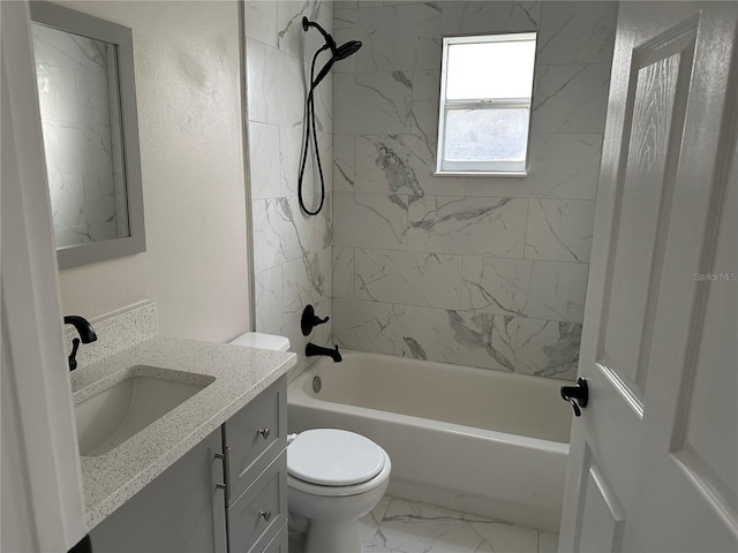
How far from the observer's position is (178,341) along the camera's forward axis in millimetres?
1675

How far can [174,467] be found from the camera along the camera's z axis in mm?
1119

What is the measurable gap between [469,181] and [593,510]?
190 cm

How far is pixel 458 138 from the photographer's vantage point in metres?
2.88

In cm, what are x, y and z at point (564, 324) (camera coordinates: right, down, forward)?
(105, 26, 280)

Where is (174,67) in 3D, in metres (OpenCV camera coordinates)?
(-0.62, -0.67, 1.68)

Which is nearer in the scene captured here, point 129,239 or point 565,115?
point 129,239

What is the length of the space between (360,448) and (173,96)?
1432mm

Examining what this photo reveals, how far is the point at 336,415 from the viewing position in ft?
8.00

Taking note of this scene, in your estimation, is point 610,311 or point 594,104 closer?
point 610,311

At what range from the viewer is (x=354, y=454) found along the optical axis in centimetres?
201

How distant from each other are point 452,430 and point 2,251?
208cm

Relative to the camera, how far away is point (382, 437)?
2.39 m

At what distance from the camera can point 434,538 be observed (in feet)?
7.36

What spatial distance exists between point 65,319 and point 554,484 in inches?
75.8

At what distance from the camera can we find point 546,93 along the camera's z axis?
8.49 feet

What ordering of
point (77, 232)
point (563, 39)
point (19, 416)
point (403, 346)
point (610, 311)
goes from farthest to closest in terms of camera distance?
point (403, 346)
point (563, 39)
point (77, 232)
point (610, 311)
point (19, 416)

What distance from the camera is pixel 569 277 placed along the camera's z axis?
274 cm

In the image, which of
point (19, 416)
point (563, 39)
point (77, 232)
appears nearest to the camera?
point (19, 416)

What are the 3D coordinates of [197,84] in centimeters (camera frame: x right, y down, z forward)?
(-59, -66, 180)

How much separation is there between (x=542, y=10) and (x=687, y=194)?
212cm

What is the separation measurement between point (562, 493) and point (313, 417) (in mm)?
1133

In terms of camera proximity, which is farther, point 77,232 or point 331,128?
point 331,128
